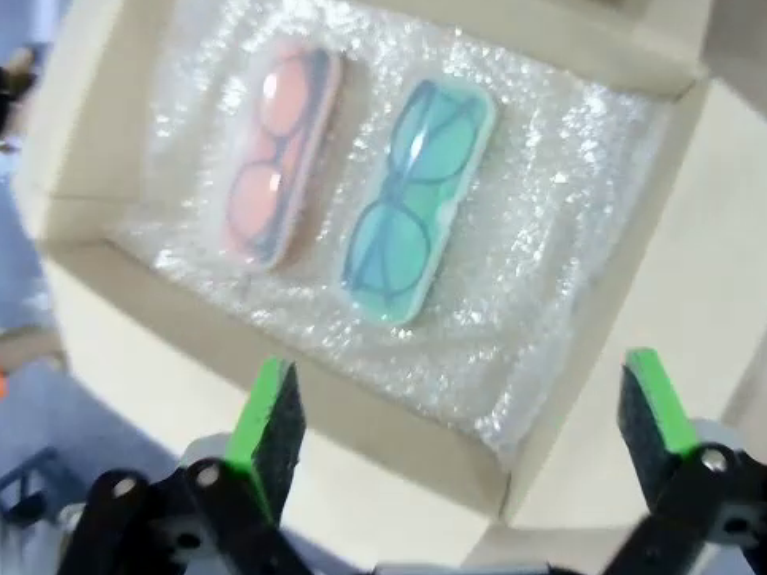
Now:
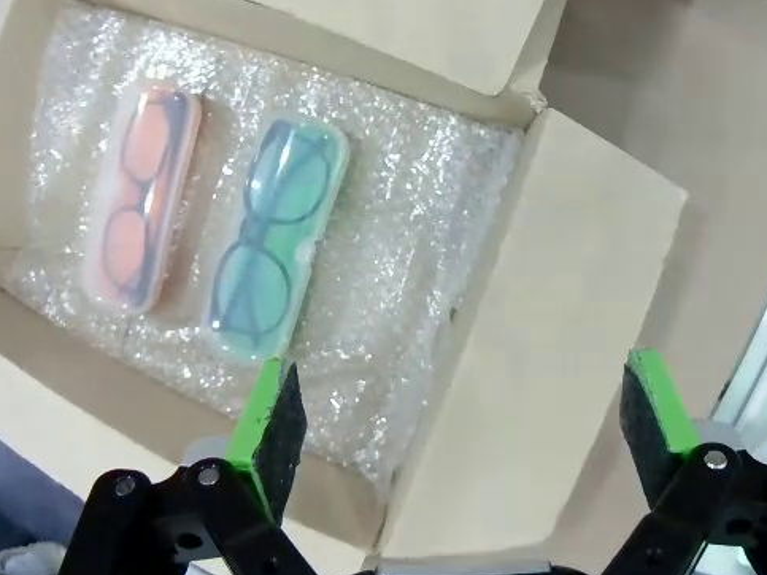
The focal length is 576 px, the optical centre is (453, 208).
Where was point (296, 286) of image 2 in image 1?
[434, 247]
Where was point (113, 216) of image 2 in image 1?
[243, 171]
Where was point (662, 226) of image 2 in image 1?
out of view
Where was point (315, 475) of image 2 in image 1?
[434, 441]
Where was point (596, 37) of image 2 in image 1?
[736, 18]
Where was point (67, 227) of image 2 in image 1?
[187, 181]
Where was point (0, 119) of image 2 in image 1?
[125, 68]
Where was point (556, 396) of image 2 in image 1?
[694, 368]
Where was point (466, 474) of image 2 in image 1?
[604, 441]
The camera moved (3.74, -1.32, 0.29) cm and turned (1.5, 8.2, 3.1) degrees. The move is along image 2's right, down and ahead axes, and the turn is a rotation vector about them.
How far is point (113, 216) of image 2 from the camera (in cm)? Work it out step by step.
Match in image 1: (243, 171)
Lens distortion: too large to triangulate
Depth by eye ≈ 37.3 cm
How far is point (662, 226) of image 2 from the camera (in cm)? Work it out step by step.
Match in image 1: out of view, so can't triangulate
Depth by eye ≈ 31.5 cm
